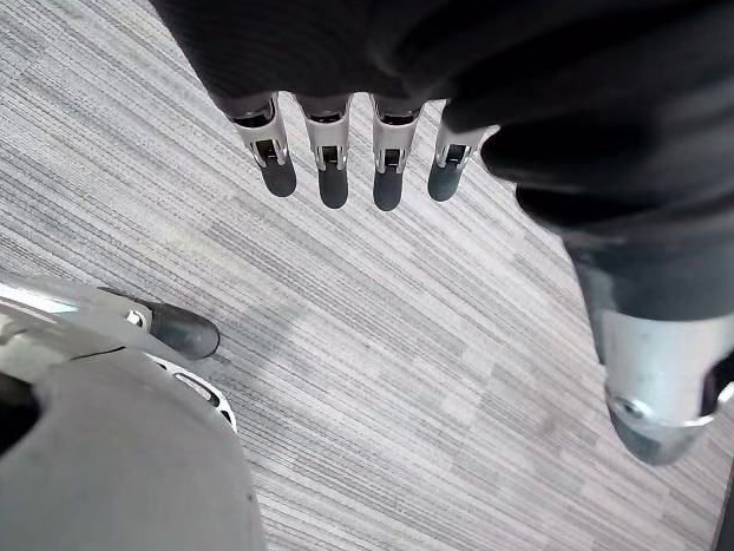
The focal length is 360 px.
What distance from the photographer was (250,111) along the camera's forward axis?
10.7cm

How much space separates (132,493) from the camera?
0.109 metres

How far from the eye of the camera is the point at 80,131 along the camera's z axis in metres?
0.491

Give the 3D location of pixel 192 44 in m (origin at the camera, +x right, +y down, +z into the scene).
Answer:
(-0.036, -0.048, 0.076)

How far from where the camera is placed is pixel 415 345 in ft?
2.068

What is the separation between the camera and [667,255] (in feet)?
0.214

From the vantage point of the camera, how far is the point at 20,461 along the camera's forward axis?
0.292 ft

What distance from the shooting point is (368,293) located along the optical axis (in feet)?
1.998

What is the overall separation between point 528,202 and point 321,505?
611mm

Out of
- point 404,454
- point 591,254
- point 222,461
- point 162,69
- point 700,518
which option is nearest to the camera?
point 591,254

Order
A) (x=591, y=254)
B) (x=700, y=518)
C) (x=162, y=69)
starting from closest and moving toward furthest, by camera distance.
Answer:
(x=591, y=254) < (x=162, y=69) < (x=700, y=518)

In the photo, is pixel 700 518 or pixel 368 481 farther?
pixel 700 518

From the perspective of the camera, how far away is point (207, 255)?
52.7 centimetres

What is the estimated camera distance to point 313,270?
0.579 metres

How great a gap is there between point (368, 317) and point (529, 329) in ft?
1.159

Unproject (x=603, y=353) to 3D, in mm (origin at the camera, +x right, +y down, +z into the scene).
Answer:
(67, 22, 99)

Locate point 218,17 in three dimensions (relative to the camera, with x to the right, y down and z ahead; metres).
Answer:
(-0.027, -0.047, 0.068)

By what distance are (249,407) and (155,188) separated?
34.2 centimetres

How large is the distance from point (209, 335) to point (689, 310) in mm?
512

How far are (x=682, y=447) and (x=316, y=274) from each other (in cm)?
51.1

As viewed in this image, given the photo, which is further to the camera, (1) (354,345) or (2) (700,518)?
(2) (700,518)

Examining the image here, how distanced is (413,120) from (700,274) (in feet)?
0.312
